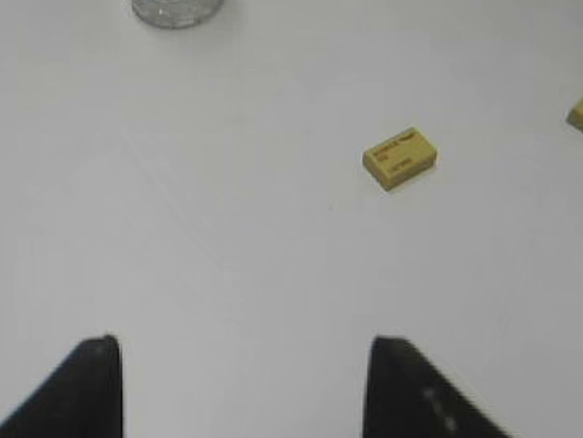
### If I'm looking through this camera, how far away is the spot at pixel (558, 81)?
about 46.1 centimetres

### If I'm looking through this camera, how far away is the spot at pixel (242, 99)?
about 44.7 centimetres

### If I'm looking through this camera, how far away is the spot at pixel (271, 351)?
about 36.6 centimetres

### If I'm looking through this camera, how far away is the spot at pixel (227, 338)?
about 36.8 centimetres

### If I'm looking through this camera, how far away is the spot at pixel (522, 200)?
about 41.6 centimetres

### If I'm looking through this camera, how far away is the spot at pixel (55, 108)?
about 43.9 centimetres

